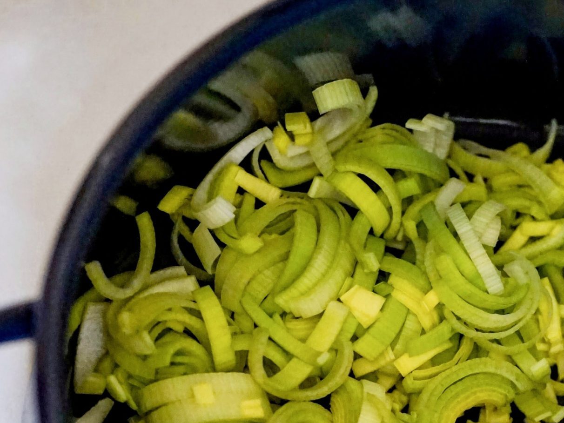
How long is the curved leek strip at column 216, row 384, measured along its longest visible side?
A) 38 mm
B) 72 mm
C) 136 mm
A
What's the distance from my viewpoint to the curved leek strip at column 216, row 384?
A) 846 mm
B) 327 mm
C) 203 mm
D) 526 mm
B
